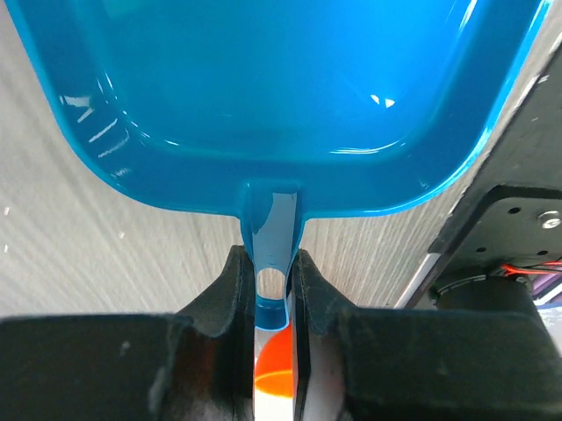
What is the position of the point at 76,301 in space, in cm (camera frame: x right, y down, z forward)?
(-20.1, 8.7, 33.5)

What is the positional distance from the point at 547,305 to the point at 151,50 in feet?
1.154

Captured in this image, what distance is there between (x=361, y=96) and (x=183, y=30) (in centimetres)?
5.9

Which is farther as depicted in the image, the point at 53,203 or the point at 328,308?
the point at 53,203

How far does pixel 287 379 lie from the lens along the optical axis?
0.344 m

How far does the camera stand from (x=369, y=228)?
225 millimetres

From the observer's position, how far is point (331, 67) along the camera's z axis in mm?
107

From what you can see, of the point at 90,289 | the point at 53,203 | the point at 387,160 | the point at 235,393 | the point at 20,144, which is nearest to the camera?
the point at 235,393

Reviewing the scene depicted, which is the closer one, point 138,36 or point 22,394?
point 22,394

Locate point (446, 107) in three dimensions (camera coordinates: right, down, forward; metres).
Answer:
(0.049, -0.031, 0.102)

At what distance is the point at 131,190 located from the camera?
0.103m

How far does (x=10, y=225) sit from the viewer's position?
0.239m

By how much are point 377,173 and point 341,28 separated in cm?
4.5

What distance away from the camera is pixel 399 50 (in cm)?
10.3

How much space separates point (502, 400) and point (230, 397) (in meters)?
0.052

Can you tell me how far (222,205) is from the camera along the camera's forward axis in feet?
0.343

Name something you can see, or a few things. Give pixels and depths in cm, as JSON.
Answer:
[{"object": "blue dustpan", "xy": [263, 88], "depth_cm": 11.2}]

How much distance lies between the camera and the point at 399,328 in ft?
0.110
